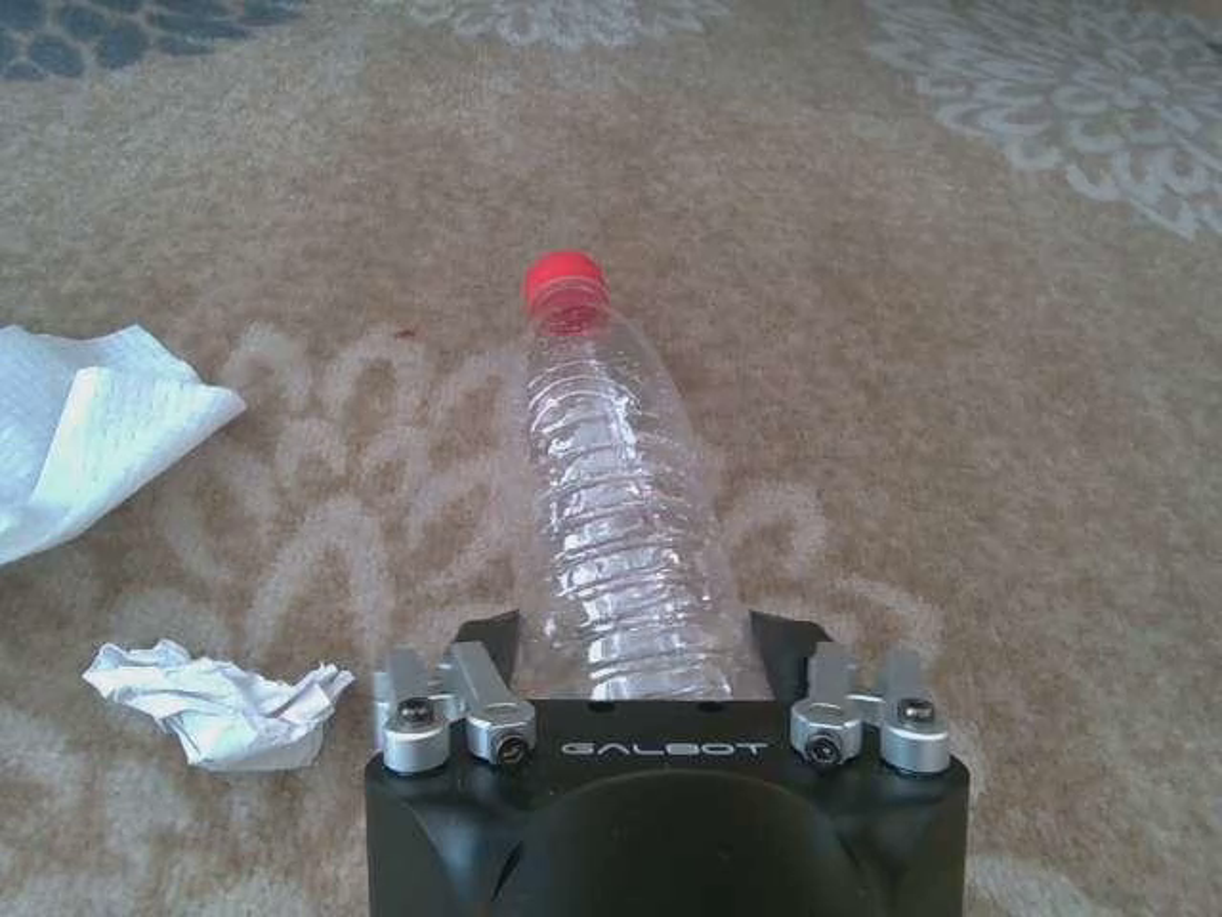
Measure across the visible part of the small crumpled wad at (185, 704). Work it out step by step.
Physical size ≈ 5.6 cm
Edges: (96, 691), (322, 724)
Size in pixels = √((322 − 96)² + (724 − 691)²) = 228 px
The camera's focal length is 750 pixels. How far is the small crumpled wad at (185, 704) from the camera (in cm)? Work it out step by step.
Depth = focal length × physical size ÷ size in pixels = 750 × 5.6 ÷ 228 = 18.4 cm
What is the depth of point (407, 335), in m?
0.31
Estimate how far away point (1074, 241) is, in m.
0.43
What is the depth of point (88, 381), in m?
0.24
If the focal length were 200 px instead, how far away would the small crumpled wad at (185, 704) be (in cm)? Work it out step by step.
Depth = focal length × physical size ÷ size in pixels = 200 × 5.6 ÷ 228 = 4.9 cm
